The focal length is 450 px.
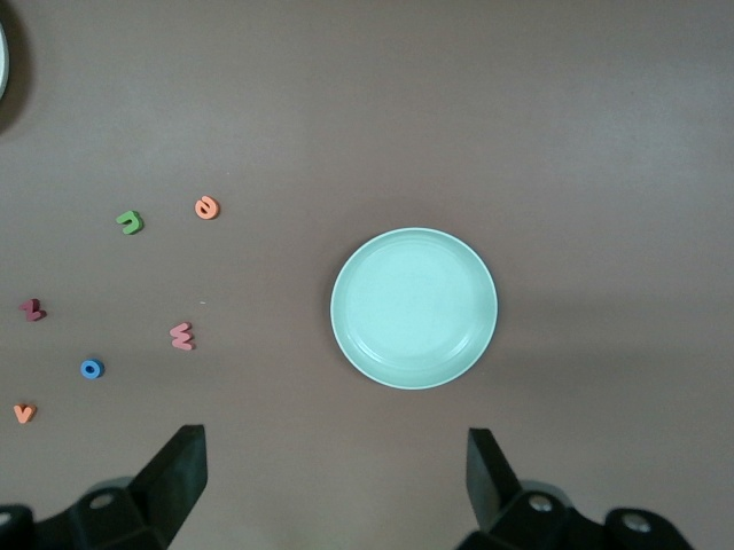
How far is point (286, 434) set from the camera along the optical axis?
586 millimetres

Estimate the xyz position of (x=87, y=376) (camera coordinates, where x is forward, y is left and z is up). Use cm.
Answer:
(56.7, 36.4, -12.9)

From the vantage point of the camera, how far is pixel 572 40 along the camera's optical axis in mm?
498

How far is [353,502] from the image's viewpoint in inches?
23.71

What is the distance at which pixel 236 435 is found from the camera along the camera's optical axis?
1.928 feet

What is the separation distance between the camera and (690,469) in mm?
587

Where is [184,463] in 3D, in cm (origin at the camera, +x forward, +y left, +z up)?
(13.1, 5.5, -5.6)

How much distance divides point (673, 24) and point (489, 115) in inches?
8.86

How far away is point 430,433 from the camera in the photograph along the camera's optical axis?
0.583 meters

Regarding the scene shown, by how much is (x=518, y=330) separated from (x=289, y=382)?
0.982ft

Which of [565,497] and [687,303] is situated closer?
[687,303]

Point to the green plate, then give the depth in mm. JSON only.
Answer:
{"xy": [414, 308], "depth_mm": 549}

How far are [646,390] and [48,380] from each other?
30.68 inches

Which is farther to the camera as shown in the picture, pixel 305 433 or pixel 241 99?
pixel 305 433

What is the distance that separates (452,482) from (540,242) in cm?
33.9

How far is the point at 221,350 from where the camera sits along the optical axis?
1.860 feet

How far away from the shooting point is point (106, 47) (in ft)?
1.656
